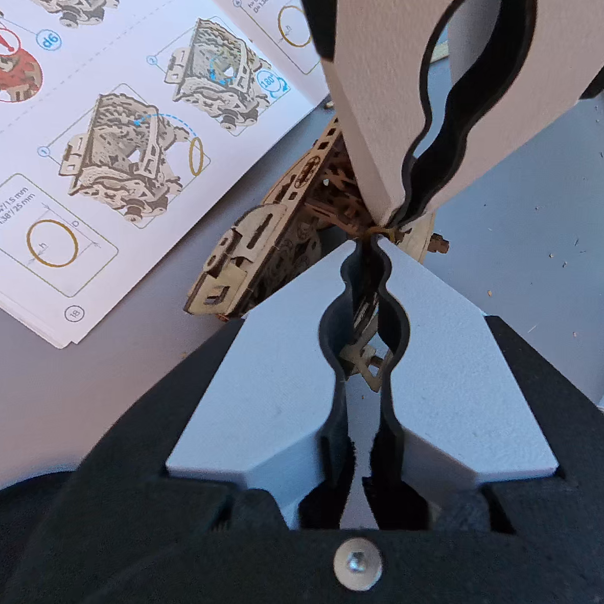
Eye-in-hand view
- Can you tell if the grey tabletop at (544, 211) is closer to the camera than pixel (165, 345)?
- no
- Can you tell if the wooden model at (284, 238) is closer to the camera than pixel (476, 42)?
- no
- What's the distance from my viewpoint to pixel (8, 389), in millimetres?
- 174 mm
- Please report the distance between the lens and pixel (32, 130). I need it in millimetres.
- 174 mm
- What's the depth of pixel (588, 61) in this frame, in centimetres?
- 7.4 cm
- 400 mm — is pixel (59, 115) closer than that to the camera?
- yes
